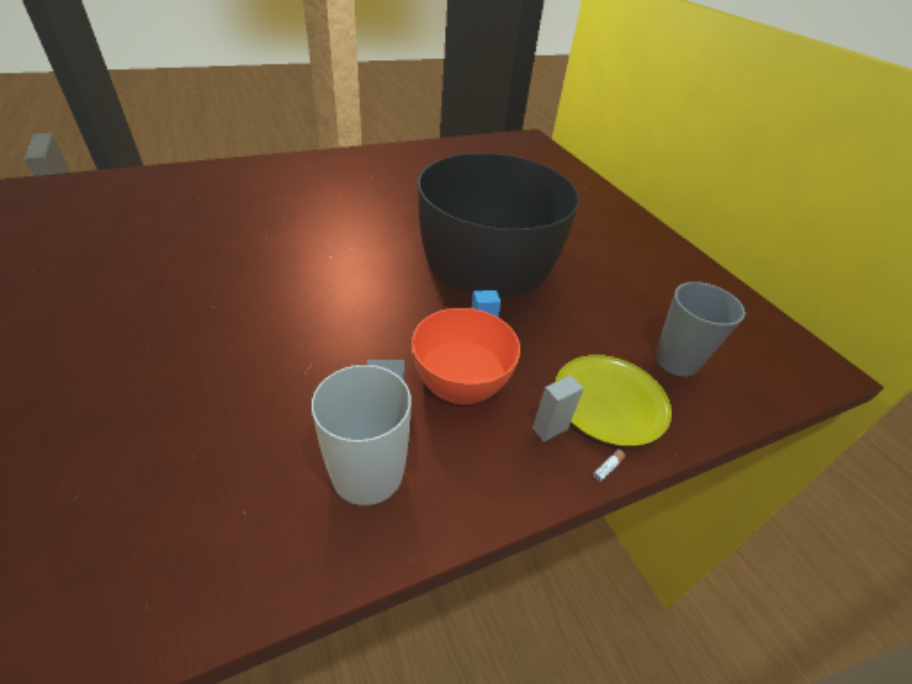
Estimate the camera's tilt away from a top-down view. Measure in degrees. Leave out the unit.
46

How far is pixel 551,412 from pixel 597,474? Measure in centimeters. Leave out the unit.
7.8

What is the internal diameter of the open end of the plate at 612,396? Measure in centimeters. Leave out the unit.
13.3

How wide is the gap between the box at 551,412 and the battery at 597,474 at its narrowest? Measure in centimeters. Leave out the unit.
5.3

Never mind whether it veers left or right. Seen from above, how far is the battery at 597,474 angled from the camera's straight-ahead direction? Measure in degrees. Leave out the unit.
43

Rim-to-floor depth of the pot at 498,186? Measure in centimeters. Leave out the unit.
11.5

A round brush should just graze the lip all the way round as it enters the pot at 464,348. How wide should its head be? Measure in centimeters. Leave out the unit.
12.0

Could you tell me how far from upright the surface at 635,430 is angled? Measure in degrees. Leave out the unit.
88

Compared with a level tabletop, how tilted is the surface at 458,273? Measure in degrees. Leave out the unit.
78

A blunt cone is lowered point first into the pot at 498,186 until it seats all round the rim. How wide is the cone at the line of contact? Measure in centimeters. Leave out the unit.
22.3

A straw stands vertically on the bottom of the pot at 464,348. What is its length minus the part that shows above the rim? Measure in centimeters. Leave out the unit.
4.5

